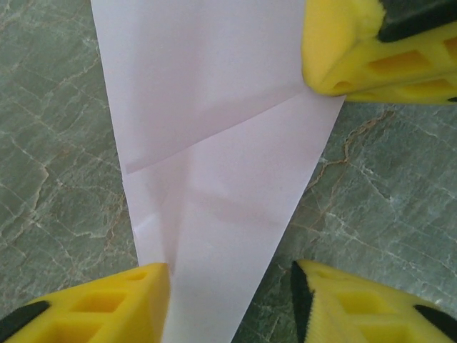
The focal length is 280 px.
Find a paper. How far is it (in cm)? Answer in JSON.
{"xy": [223, 131], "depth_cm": 11.9}
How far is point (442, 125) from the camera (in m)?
0.118
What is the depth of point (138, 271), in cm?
8.4
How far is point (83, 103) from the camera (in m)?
0.127
